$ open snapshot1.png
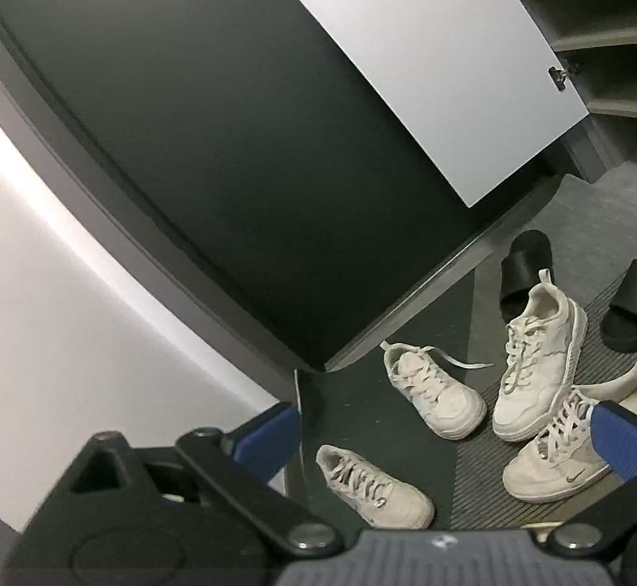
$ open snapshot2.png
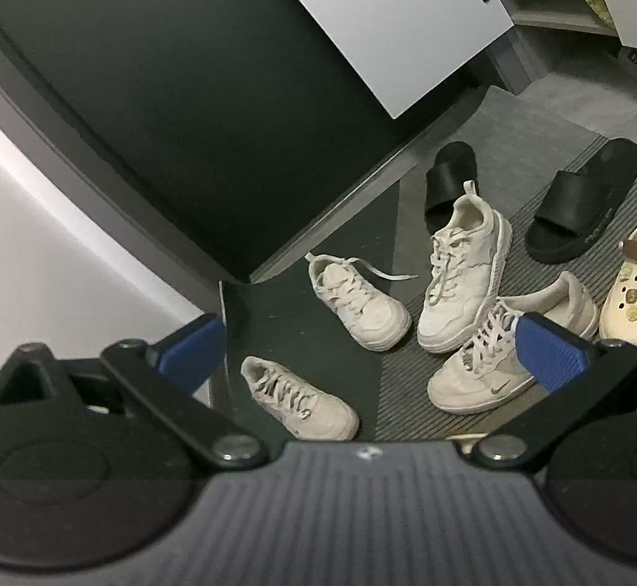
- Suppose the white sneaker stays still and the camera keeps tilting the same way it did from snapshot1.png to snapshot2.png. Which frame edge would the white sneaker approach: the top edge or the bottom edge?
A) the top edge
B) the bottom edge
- A) the top edge
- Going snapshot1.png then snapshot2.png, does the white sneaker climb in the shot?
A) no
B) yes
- B) yes
